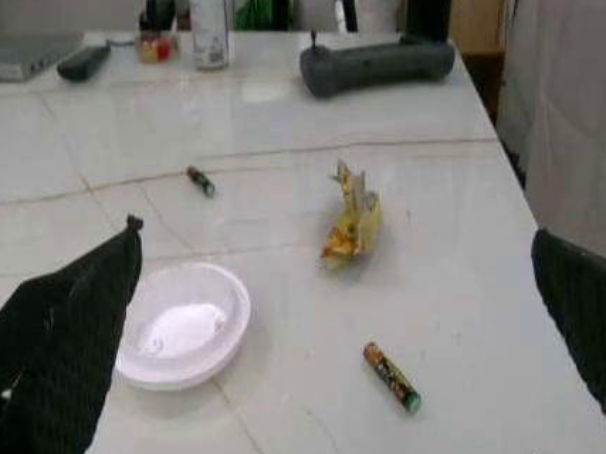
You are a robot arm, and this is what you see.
Work out how far point [601, 176] is from the small white plate at [179, 322]. Use inches. No need to be exact. approximately 54 in
How far does the camera sit from the yellow wrapper at [352, 222], in inches? No need to be exact. approximately 14 in
Measure how much further back point [555, 115] is relative to point [31, 112]. Use inches. No need to be exact. approximately 37 in
What's the depth of point [98, 173] in this frame, in inches? No need to be exact. approximately 19 in
Give me the direct distance from point [180, 292] to point [31, 112]. Use inches. No need to be exact. approximately 17 in
Which has the lower depth value, point [601, 176] or the small white plate at [179, 322]? the small white plate at [179, 322]
